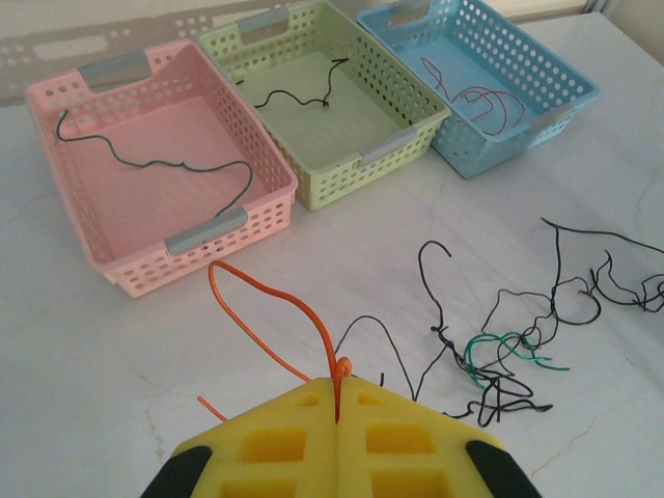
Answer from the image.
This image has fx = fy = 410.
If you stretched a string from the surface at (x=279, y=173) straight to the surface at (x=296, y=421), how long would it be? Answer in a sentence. I'd say 395 mm.
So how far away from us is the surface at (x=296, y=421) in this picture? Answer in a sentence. That's 72 mm.
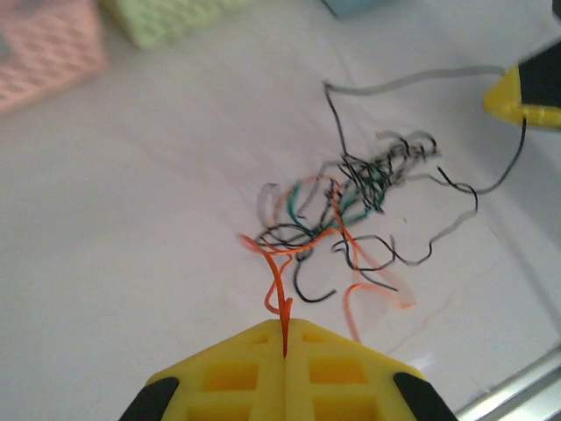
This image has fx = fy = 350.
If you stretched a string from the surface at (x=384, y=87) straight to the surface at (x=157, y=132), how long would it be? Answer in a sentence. I'd say 236 mm.
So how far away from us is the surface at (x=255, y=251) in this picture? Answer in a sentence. That's 291 mm.
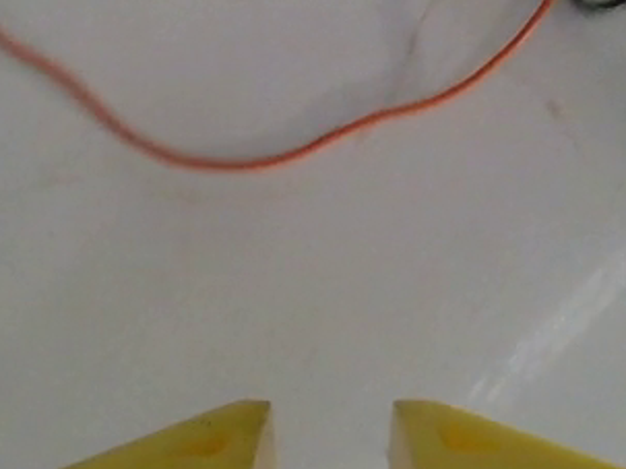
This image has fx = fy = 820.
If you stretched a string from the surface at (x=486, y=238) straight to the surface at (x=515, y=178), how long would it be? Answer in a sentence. I'd say 14 mm.
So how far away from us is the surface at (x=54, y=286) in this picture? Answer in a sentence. That's 163 mm.
